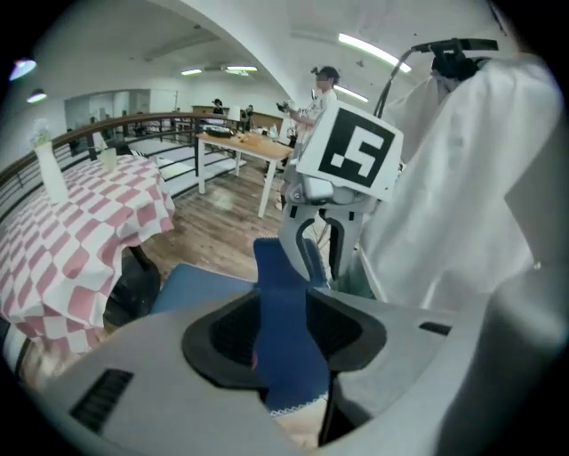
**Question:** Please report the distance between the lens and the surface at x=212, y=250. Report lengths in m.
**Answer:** 1.083 meters.

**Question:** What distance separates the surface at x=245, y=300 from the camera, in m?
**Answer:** 0.073 meters.

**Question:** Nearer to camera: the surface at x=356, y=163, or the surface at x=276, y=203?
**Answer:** The surface at x=356, y=163.

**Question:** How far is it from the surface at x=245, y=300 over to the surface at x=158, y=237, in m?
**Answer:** 1.427 meters.

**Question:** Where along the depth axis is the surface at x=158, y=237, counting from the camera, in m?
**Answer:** 0.967 meters.

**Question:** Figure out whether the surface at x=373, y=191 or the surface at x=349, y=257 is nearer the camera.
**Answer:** The surface at x=373, y=191.

